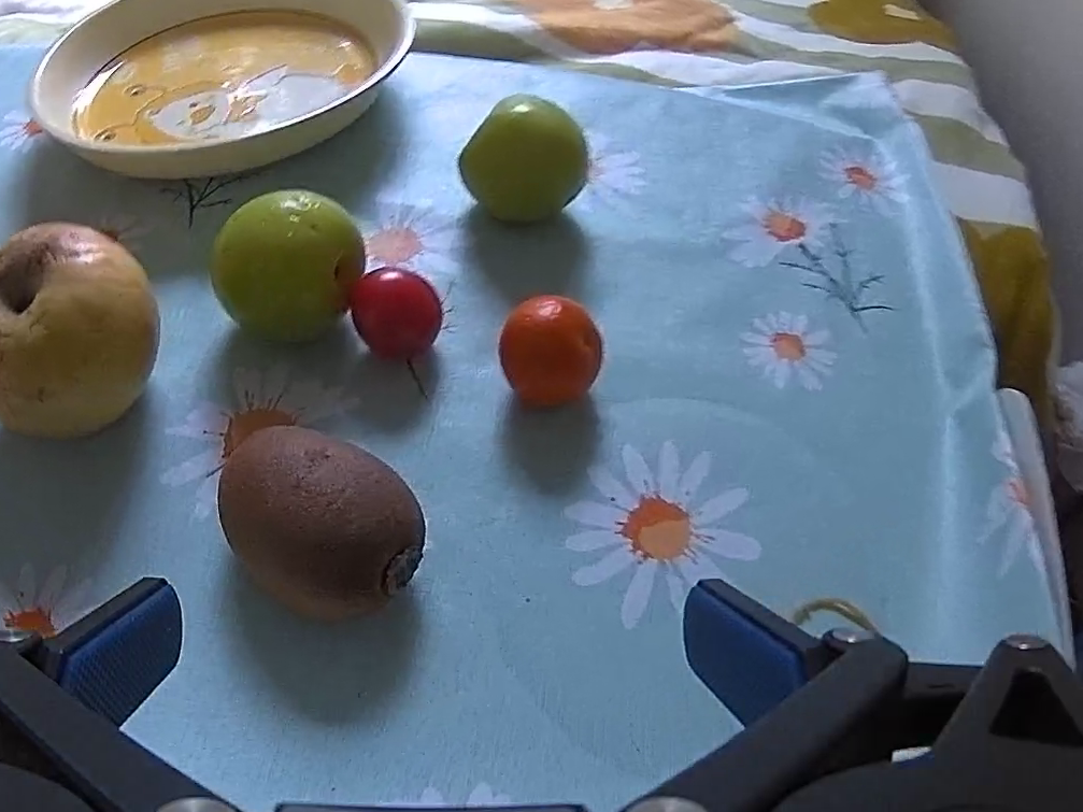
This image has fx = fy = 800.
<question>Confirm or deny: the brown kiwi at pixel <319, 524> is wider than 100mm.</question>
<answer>No.</answer>
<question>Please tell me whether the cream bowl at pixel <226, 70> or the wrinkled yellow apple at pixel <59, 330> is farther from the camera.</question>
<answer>The cream bowl.</answer>
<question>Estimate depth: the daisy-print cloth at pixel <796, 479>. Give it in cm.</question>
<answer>Around 25.4cm.</answer>
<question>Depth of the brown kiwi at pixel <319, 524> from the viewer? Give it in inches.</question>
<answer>Around 8.3in.</answer>
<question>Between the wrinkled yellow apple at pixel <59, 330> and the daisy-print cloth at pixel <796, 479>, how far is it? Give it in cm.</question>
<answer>Around 24.4cm.</answer>
